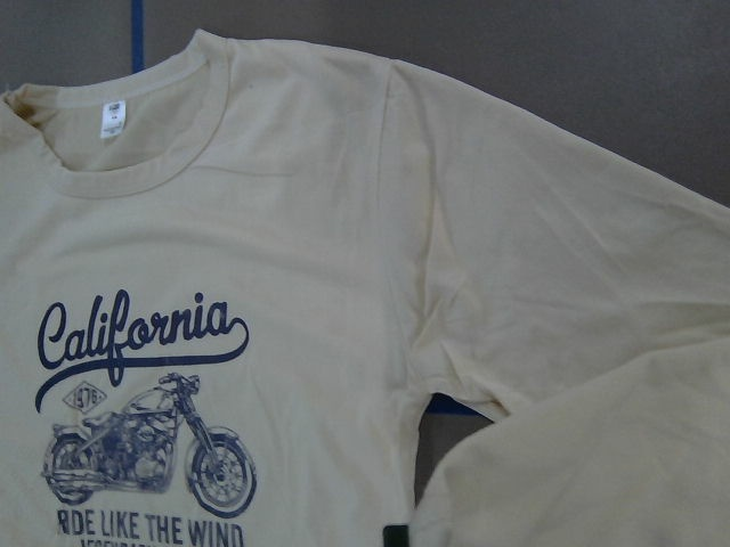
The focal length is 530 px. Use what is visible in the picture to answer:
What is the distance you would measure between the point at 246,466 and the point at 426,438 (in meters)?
0.115

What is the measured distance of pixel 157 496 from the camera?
1.119 feet

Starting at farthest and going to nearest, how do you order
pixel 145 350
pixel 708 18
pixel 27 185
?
pixel 27 185, pixel 145 350, pixel 708 18

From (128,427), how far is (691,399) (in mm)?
330

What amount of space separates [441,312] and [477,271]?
29mm

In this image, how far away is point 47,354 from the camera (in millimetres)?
379

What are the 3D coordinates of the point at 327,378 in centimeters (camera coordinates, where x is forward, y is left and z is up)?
(29.3, 2.1, -6.0)

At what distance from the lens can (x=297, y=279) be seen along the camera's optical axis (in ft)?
0.992

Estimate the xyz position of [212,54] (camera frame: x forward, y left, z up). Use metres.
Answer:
(0.335, 0.098, 0.138)

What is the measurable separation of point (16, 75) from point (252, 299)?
276 millimetres

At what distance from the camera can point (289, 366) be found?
11.90 inches

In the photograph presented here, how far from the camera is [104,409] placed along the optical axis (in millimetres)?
358

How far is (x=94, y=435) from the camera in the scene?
1.185 ft

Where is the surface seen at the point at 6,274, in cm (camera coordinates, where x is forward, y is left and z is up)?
(39.6, 27.2, -0.2)

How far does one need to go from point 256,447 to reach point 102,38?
304mm

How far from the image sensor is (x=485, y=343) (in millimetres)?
279

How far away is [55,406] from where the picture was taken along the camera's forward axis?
0.373 metres

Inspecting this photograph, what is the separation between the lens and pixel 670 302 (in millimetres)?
252

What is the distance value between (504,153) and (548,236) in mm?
49

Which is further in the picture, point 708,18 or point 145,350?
point 145,350

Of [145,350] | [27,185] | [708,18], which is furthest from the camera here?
[27,185]

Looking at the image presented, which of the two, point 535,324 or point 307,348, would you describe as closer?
point 535,324

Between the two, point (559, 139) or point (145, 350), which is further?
point (145, 350)
